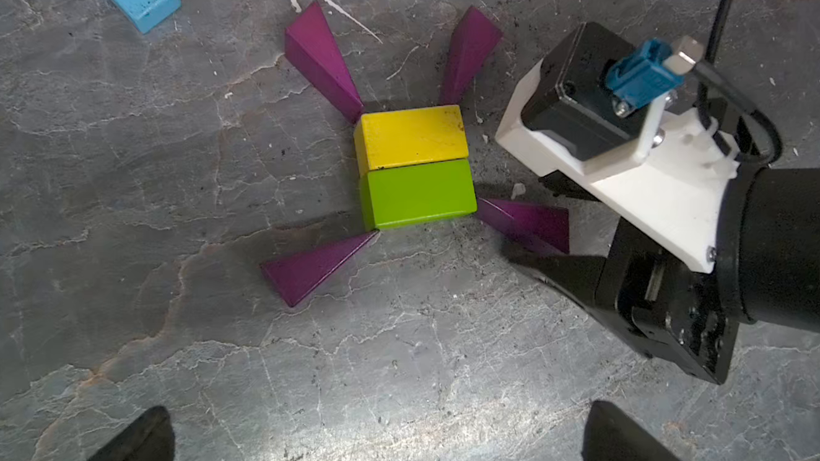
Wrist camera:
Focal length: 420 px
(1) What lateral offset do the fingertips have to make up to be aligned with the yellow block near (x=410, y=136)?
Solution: Right by 0.018 m.
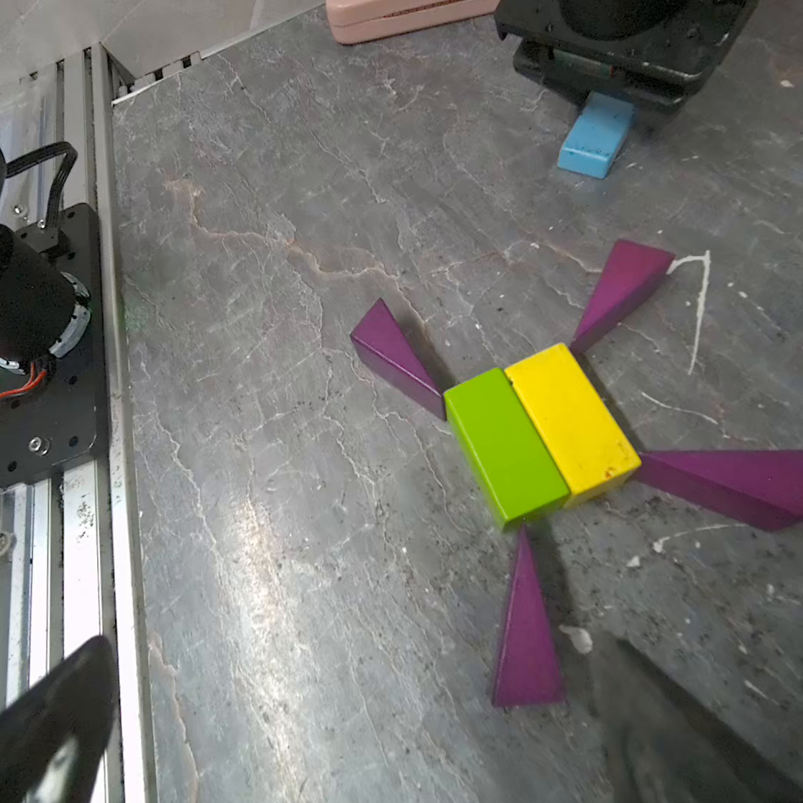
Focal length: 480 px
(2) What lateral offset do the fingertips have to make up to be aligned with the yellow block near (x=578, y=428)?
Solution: Right by 0.089 m.
